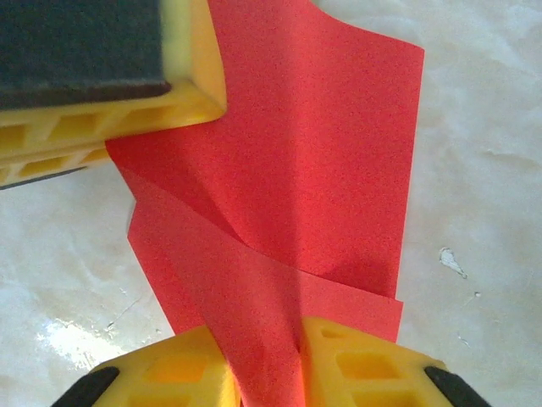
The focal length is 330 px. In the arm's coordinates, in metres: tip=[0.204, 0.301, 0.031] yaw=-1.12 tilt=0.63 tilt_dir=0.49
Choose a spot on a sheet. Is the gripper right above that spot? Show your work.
Sheet: pixel (339, 153)
Spot straight below the gripper: (274, 322)
Error right in the picture: about 0.024 m
Error up in the picture: about 0.059 m
Picture right, in the arm's axes = (cos(yaw), sin(yaw)) = (cos(-1.12), sin(-1.12)) = (0.436, -0.900)
Picture up, in the arm's axes = (-sin(yaw), cos(yaw)) = (0.900, 0.436)
Move = error right * picture right + error up * picture up = 0.024 * (0.436, -0.900) + 0.059 * (0.900, 0.436) = (0.064, 0.004) m
Goal = tip + move = (0.204, 0.301) + (0.064, 0.004) = (0.268, 0.305) m
Distance to move = sqrt(0.064^2 + 0.004^2) = 0.064 m
Lined up (within 0.02 m)? 0.064 >= 0.02, so no
